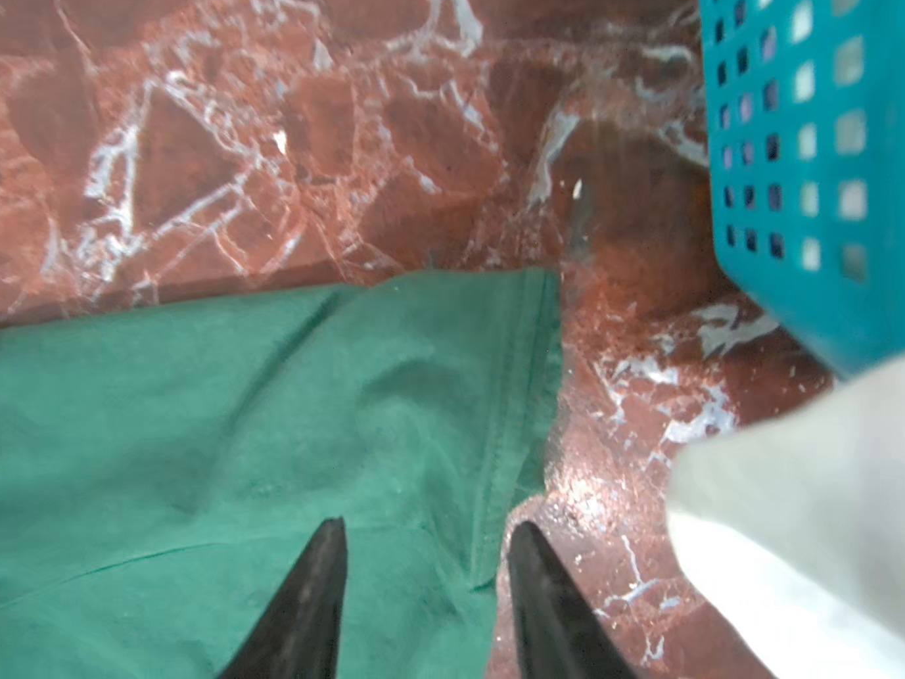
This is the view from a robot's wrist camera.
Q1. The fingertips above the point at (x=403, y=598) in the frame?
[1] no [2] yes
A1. 2

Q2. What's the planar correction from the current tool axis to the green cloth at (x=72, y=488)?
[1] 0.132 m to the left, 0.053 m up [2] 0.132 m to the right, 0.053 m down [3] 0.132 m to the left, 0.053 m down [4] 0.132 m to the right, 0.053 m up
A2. 3

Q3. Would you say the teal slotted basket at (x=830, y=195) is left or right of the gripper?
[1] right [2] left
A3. 1

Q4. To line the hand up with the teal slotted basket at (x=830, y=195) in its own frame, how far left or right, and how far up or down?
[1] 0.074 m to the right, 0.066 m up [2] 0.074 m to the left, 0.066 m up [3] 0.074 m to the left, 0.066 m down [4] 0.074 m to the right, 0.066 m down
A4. 1

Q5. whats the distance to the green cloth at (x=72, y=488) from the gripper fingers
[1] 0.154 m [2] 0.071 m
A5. 1

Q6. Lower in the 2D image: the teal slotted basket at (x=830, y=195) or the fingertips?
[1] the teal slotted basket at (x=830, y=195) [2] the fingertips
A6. 2

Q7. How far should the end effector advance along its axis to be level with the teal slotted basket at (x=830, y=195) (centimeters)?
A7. 1.5 cm

